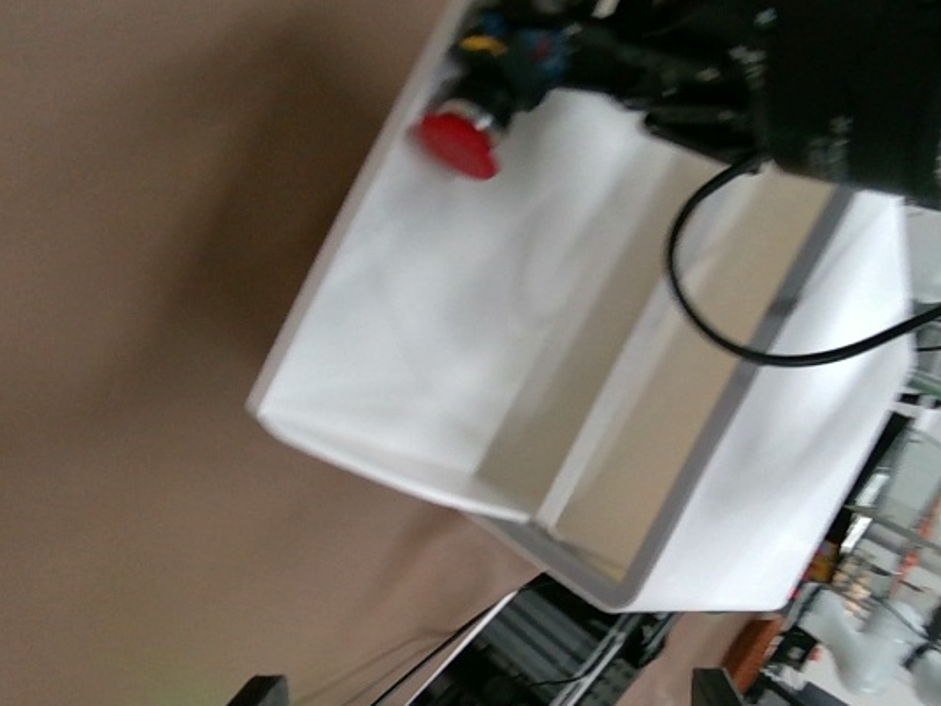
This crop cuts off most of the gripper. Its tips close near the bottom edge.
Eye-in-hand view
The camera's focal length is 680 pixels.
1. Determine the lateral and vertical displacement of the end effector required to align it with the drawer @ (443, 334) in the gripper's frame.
1.6in left, then 3.7in up.
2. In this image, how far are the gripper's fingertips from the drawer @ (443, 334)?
9.1in.
